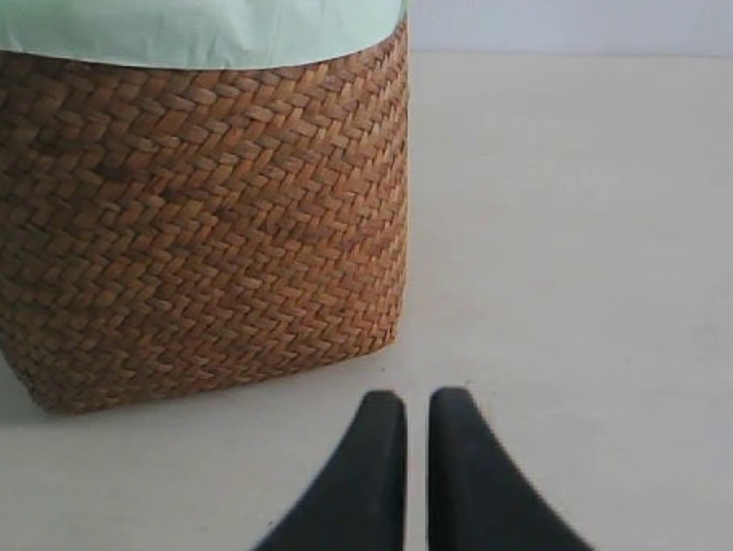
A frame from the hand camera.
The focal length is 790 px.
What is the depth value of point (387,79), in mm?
287
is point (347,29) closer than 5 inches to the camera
no
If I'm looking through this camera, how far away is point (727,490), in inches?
12.1
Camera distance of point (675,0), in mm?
590
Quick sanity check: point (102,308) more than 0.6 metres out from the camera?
no
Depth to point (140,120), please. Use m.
0.252
